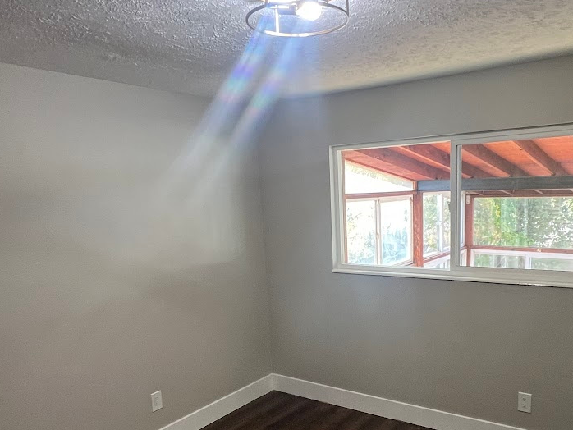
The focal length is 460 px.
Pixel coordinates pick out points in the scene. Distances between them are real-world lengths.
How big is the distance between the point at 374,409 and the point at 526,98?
2284 millimetres

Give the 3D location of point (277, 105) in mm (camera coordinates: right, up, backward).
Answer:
(-31, 776, -3674)

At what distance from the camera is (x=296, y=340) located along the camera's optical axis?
366cm

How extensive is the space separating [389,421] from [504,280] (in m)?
1.31

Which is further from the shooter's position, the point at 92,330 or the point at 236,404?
the point at 236,404

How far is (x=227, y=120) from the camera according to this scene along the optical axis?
353cm

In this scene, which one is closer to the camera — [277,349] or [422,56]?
[422,56]

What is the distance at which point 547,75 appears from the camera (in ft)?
8.24

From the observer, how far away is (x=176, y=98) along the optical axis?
10.6 feet

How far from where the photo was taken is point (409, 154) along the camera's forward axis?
3.30 metres

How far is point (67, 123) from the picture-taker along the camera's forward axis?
2708 millimetres

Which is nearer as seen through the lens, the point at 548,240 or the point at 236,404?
the point at 548,240

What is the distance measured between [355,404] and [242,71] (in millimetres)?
2421

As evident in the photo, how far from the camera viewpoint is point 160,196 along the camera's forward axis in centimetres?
312

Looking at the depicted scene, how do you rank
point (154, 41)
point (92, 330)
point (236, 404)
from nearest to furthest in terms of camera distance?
point (154, 41), point (92, 330), point (236, 404)

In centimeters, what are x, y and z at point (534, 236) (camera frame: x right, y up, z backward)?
(149, -14, -264)

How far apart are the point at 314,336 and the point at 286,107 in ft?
5.77

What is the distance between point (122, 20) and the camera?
193 cm

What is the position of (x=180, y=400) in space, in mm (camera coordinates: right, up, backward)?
(-713, -1300, -3101)

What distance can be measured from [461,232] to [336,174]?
39.9 inches

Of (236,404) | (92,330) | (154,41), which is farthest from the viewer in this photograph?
(236,404)

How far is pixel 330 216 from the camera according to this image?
11.3 feet

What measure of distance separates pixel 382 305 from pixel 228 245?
1228 mm
